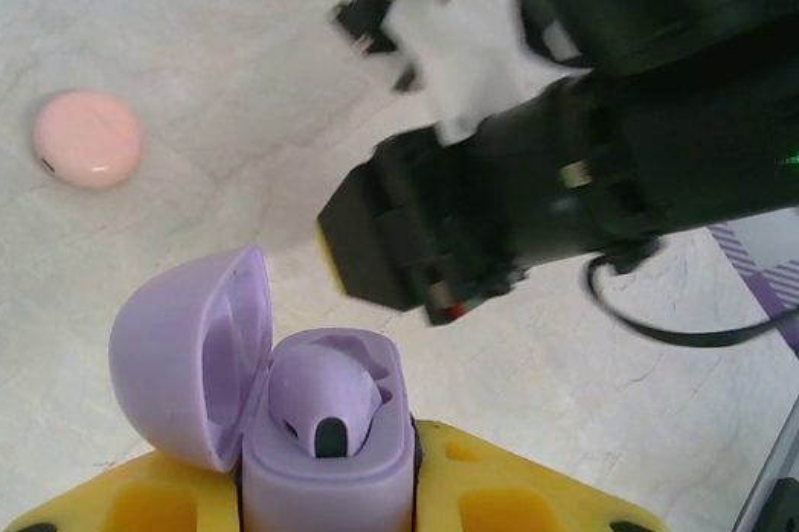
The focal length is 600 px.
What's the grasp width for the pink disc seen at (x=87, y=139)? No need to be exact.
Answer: To fit around the pink disc seen at (x=87, y=139), the fingers should spread 49mm.
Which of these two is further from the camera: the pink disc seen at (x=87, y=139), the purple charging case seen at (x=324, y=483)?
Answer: Between the pink disc seen at (x=87, y=139) and the purple charging case seen at (x=324, y=483), the one lying at greater depth is the pink disc.
